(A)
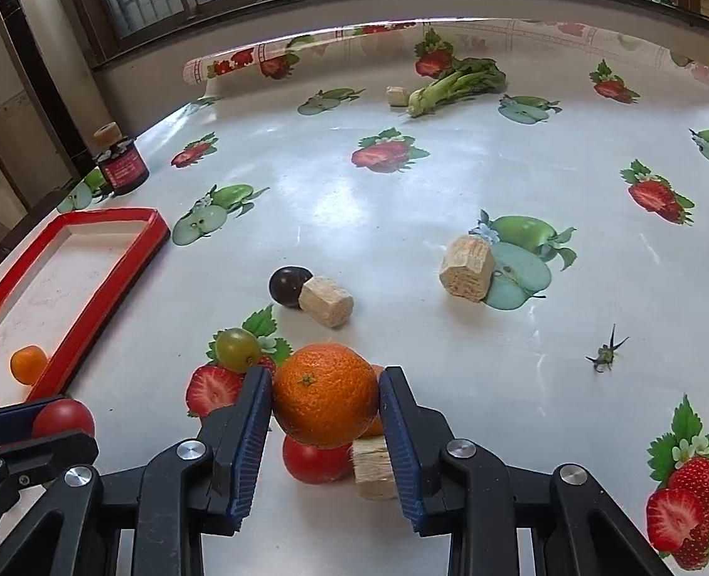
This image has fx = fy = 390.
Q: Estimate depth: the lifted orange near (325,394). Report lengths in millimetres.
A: 115mm
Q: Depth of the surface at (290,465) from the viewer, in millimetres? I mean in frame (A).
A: 161mm
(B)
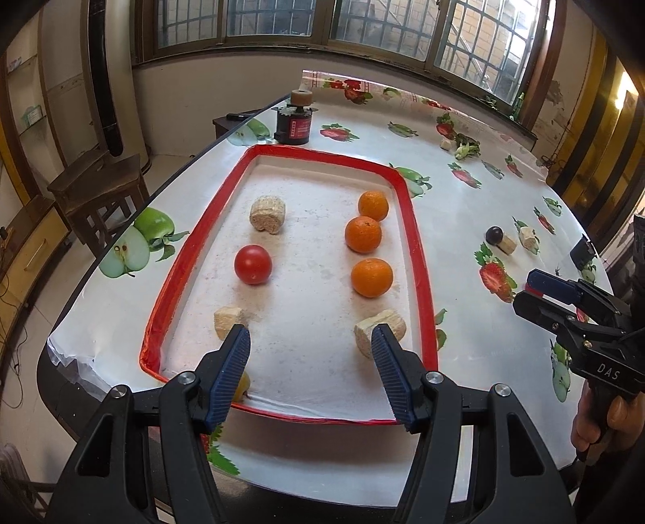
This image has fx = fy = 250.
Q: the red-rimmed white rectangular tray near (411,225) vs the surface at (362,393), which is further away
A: the red-rimmed white rectangular tray near (411,225)
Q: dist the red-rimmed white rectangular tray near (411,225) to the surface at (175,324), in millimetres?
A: 244mm
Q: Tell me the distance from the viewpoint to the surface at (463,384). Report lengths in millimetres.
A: 169mm
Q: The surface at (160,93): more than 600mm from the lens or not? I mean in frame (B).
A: yes
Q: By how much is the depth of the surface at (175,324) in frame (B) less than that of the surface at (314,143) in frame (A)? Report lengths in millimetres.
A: 228mm
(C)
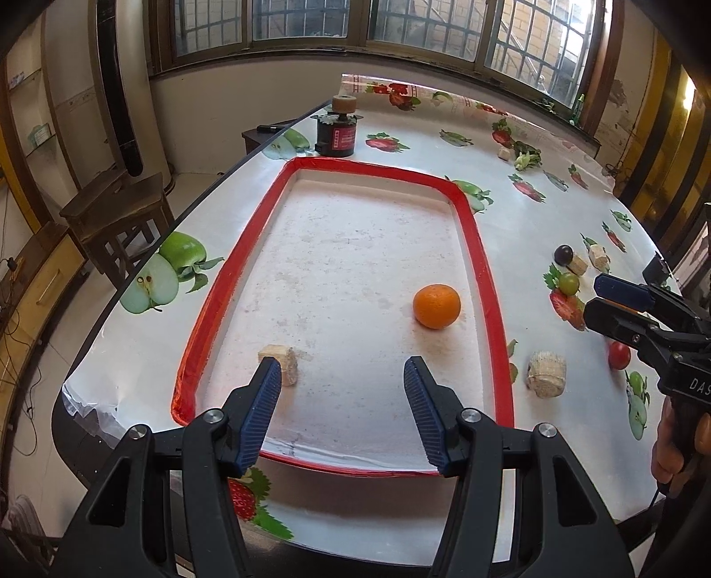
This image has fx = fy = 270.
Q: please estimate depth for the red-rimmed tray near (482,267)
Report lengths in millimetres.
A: 218mm
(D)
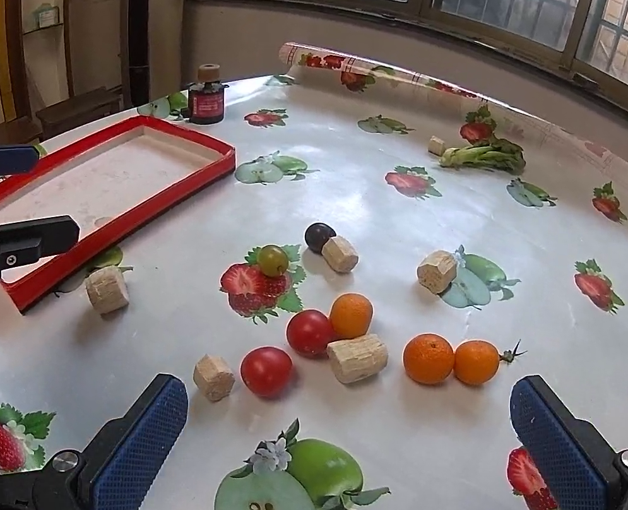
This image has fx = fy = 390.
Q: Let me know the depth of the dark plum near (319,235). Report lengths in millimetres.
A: 344mm
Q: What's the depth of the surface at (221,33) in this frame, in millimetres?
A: 1855mm
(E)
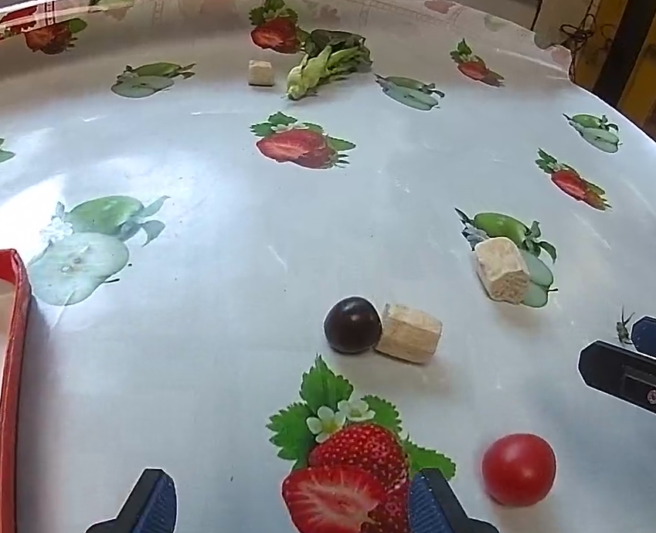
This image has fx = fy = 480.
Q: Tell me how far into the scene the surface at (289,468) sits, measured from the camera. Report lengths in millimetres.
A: 176mm
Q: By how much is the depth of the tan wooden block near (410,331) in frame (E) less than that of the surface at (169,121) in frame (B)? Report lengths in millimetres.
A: 1224mm
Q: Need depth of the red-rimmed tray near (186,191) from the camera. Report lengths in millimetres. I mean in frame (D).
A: 392mm
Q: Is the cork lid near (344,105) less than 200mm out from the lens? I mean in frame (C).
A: no
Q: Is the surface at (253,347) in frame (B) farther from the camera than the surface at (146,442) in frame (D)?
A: yes
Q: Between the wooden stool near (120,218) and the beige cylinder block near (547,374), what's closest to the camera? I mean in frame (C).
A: the beige cylinder block
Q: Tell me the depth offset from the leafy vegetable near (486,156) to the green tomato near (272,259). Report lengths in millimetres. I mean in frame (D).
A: -220mm
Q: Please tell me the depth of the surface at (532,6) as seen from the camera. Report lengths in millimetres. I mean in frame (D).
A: 1102mm
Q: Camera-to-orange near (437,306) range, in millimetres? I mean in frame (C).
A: 183mm
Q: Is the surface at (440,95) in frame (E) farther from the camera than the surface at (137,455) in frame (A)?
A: yes
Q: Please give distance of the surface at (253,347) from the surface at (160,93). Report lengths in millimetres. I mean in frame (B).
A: 1985mm
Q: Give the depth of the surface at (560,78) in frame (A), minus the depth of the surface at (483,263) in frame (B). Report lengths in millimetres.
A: 165mm
